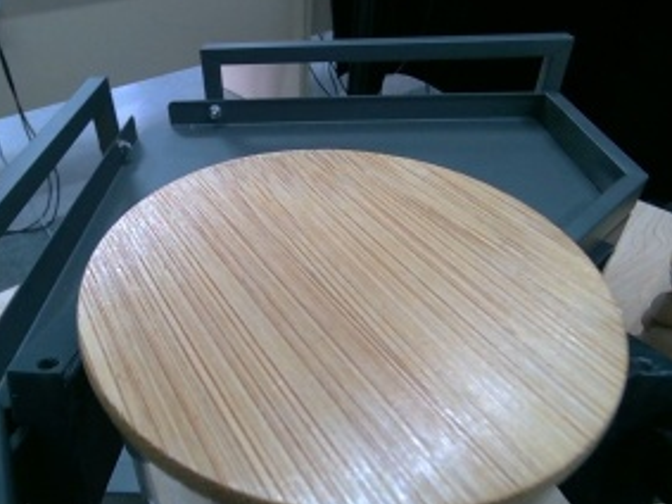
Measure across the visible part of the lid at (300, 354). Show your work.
Physical size ≈ 7.1 cm
Endpoints: (81, 354), (628, 354)
Size in pixels = 628 − 81 = 547 px
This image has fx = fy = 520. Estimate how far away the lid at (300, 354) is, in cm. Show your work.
Distance = focal length × physical size / size in pixels = 520 × 7.1 / 547 = 6.7 cm
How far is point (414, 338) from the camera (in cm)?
6.9
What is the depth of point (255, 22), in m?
2.007
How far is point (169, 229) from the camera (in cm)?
8.8
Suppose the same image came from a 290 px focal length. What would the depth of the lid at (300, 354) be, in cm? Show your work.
Distance = focal length × physical size / size in pixels = 290 × 7.1 / 547 = 3.8 cm
